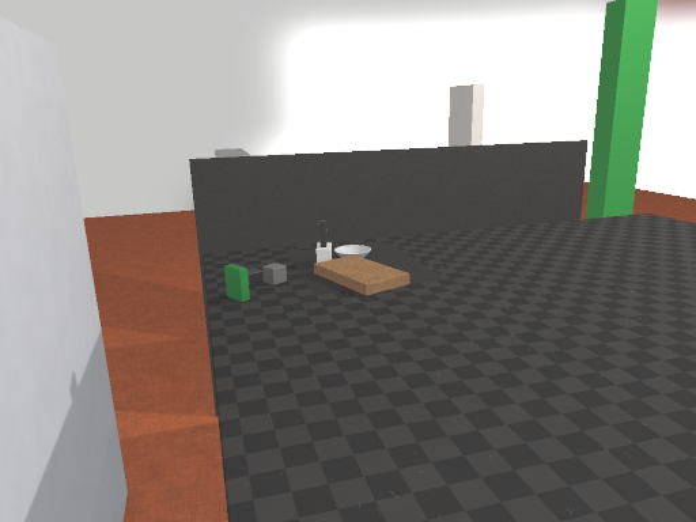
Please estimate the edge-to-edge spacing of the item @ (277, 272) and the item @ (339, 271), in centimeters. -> 6.9 centimeters
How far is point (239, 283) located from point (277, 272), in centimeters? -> 11.4 centimeters
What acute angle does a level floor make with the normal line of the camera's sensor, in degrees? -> 16 deg
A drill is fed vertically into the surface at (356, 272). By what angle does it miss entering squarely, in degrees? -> 1 deg
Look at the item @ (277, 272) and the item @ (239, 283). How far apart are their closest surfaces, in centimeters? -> 8.1 centimeters
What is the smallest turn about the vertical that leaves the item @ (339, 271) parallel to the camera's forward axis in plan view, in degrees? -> 35 deg
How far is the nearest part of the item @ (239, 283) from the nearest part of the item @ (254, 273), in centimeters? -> 4.4 centimeters
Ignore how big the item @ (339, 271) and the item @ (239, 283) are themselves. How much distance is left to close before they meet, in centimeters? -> 17.6 centimeters
